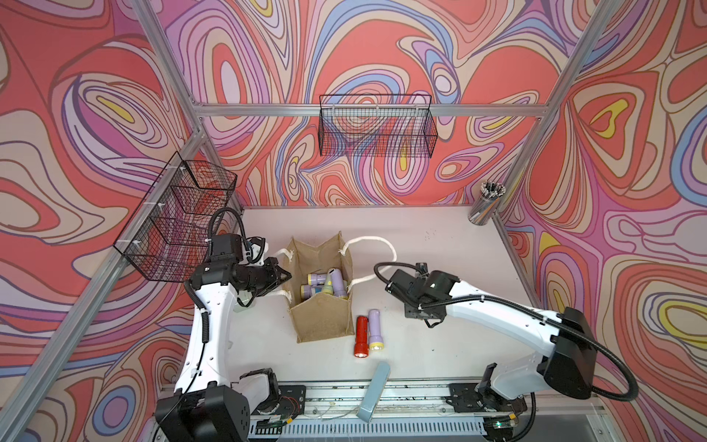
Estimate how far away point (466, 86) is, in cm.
88.0
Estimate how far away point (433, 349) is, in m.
0.838
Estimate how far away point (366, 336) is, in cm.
84.5
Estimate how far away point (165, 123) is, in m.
0.800
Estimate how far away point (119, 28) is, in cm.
63.1
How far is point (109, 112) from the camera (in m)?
0.614
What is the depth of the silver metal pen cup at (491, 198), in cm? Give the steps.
Physical span ≈ 13.8 cm
Endpoints: (488, 216), (494, 181)
Span in pixels = √((494 − 488)² + (216 − 181)²) = 36 px
Focal length ≈ 270 px
Distance = focal length × physical span / span in pixels = 270 × 13.8 / 36 = 103.5 cm
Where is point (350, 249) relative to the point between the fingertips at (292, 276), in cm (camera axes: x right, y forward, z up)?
16.1, 3.7, 7.1
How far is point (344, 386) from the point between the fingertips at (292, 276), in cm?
35.9
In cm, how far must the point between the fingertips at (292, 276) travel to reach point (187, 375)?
37.6
